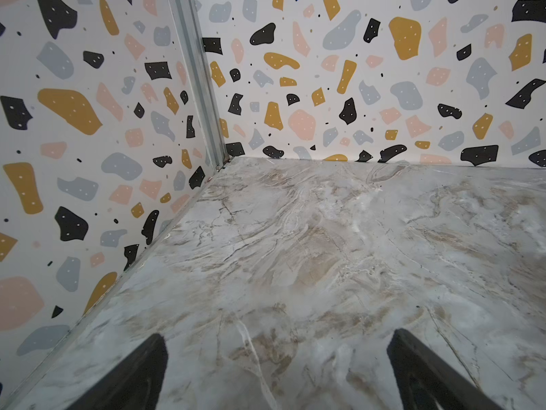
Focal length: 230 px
Input: Estimate how far the surface at 486,14 lies from the surface at 305,350 in the physical scene.
Output: 48.1 cm
Input: Estimate how far the surface at 359,39 lies from the surface at 240,381 in the physical scene.
Output: 47.0 cm
Input: Estimate how far the surface at 327,207 lies from the surface at 188,86 in the physical scene.
Output: 35.4 cm
Input: Along the viewing direction, how far away is the surface at 327,207?
Output: 34.5 cm
